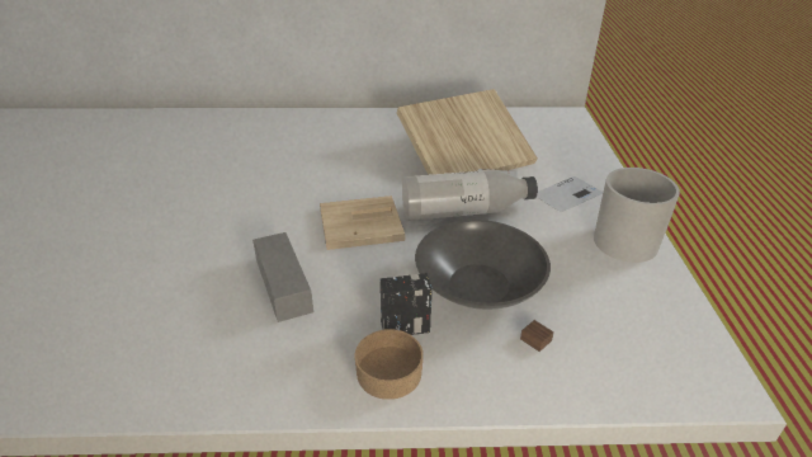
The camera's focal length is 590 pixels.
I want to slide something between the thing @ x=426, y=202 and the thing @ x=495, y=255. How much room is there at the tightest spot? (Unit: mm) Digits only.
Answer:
49
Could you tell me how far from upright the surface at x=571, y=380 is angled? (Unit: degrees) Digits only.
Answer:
90
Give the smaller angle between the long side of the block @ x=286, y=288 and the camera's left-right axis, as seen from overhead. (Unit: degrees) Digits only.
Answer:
67
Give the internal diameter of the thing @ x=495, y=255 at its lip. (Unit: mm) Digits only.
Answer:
138
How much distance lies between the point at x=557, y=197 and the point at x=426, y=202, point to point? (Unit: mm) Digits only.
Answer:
200
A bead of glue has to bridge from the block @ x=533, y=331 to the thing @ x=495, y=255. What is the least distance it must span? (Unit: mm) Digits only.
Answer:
22
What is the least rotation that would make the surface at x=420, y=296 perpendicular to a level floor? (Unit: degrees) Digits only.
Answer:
1
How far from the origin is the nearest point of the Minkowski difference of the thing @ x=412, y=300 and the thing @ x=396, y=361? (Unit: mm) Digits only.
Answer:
11
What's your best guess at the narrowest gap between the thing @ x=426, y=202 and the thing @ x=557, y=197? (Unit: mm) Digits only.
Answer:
23
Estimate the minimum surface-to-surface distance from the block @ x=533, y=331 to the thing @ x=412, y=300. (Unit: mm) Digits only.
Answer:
92
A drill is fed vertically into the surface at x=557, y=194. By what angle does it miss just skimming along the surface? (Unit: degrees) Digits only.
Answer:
90
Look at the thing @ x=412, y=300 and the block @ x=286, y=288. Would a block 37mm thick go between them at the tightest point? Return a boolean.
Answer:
True
